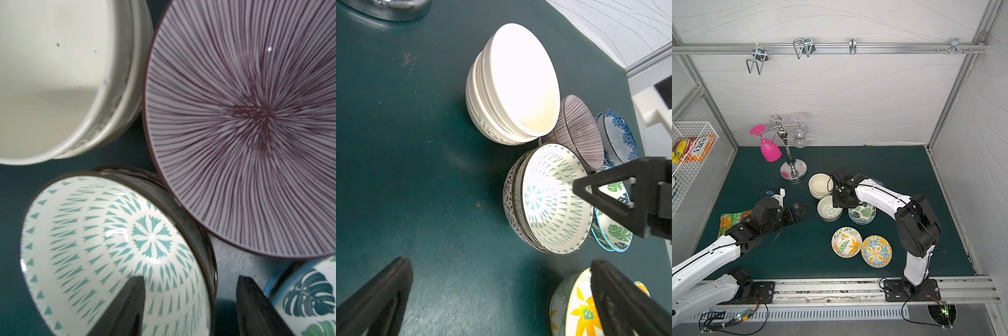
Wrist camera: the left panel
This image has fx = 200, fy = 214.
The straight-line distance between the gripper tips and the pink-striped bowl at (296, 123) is 10cm.
